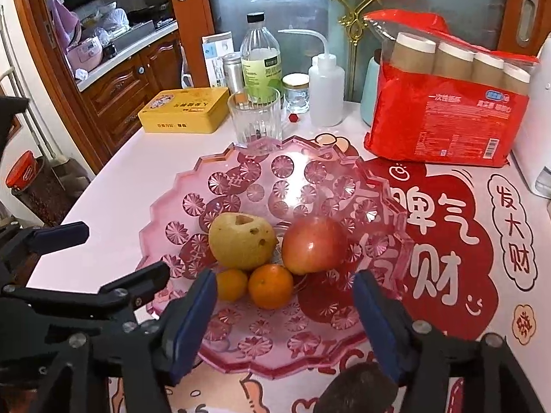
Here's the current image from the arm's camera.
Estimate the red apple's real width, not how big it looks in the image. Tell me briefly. The red apple: about 66 mm.
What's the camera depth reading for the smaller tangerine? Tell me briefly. Estimated at 250 mm.
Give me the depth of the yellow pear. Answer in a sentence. It's about 255 mm away.
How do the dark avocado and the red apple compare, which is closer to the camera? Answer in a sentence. It's the dark avocado.
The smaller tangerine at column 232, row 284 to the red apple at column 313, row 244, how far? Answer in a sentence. It's about 89 mm.
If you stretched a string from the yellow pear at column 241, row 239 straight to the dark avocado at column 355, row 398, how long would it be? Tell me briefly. Roughly 180 mm in a straight line.
